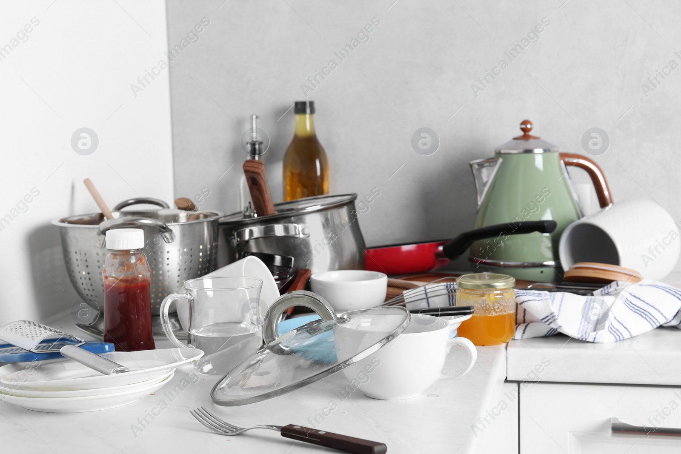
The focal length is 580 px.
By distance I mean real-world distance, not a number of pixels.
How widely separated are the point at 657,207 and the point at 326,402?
760 mm

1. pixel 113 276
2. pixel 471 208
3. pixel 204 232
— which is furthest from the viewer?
pixel 471 208

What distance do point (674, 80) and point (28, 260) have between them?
1.25 m

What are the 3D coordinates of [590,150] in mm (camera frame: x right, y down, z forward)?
(524, -161, 1225)

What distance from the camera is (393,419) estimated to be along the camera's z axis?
0.55 metres

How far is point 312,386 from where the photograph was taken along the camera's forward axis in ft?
2.11

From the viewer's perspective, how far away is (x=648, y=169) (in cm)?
121

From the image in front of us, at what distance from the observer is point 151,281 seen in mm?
859

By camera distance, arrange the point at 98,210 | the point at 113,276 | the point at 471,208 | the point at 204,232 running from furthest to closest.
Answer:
the point at 471,208 → the point at 98,210 → the point at 204,232 → the point at 113,276

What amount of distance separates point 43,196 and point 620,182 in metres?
1.10

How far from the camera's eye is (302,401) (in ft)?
1.97

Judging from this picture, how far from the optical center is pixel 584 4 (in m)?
1.20

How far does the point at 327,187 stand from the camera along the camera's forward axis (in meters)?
1.29

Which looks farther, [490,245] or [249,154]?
[249,154]

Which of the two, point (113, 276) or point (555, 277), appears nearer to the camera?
point (113, 276)

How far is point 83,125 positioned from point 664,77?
1133mm

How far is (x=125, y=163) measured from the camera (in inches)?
45.8

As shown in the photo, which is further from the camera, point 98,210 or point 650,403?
point 98,210

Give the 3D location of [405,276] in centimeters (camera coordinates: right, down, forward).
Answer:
(13, 10, 116)

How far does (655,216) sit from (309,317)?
64 centimetres

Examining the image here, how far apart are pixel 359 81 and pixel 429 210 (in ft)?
1.08

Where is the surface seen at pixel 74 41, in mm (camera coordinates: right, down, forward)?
(-455, -317, 997)

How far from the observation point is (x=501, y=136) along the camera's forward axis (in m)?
1.25
